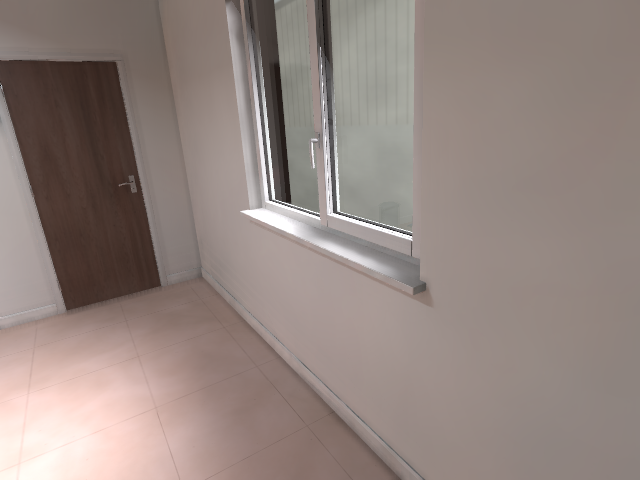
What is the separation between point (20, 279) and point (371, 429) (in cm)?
302.1

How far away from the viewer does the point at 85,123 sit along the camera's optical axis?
312.6cm

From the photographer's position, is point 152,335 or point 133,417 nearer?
point 133,417

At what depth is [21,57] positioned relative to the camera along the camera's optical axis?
2.818 meters

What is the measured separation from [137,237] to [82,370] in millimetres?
1342

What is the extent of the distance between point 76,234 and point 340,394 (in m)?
2.649

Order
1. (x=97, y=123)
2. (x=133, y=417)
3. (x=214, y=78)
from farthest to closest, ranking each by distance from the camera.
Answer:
(x=97, y=123) → (x=214, y=78) → (x=133, y=417)

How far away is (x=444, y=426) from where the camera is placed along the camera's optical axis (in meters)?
1.351

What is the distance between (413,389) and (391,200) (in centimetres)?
268.8

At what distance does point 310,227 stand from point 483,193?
1085 millimetres

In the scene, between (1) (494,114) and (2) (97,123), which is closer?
(1) (494,114)

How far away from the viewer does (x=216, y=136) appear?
2.705 meters

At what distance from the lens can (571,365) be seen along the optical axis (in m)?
0.924

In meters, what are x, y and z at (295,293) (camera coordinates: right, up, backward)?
(-0.136, -0.297, -2.158)

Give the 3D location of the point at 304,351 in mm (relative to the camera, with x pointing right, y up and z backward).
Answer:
(-89, -639, -2224)

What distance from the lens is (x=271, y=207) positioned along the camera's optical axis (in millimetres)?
2387

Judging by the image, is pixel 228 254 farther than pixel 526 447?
Yes

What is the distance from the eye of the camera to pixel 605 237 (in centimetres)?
80.5

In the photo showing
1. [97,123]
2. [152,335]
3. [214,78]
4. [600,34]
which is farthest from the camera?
[97,123]

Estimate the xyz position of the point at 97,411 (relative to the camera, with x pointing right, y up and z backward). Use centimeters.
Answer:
(-122.5, -94.4, -213.8)

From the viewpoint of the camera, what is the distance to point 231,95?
2.321 meters

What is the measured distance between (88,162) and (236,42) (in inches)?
71.43

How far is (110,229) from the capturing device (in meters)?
3.397
